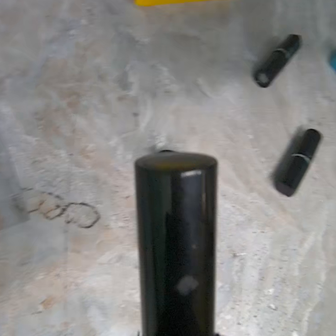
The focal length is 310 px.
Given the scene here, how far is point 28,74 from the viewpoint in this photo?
0.249 meters

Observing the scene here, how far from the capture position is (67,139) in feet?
0.806

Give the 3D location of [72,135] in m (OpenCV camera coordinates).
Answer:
(-0.076, -0.023, 0.248)

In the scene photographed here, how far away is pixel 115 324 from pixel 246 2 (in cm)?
34.5

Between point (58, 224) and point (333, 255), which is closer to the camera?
point (58, 224)

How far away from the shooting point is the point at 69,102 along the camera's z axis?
254 millimetres

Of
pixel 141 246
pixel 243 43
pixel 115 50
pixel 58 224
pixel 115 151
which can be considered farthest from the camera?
pixel 243 43

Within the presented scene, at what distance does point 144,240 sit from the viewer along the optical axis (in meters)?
0.073

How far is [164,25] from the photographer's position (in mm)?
310

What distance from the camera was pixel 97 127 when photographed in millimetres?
257

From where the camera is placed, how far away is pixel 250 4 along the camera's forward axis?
36.5 centimetres

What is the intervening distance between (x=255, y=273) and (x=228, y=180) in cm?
8.3

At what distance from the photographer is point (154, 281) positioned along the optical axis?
0.073 metres

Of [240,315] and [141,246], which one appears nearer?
[141,246]

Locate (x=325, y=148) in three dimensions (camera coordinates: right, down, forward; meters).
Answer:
(0.182, -0.021, 0.350)

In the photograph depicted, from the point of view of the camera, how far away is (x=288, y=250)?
293 millimetres

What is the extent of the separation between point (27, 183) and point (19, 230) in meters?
0.032

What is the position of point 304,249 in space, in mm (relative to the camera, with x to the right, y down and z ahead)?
(136, 77, 301)

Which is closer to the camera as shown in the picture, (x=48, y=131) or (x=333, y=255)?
(x=48, y=131)

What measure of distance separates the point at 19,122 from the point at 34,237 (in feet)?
0.267

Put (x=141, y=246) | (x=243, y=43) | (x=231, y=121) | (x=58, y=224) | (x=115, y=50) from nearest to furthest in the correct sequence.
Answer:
(x=141, y=246), (x=58, y=224), (x=115, y=50), (x=231, y=121), (x=243, y=43)

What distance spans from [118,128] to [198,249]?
0.205m

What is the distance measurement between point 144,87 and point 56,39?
3.21 inches
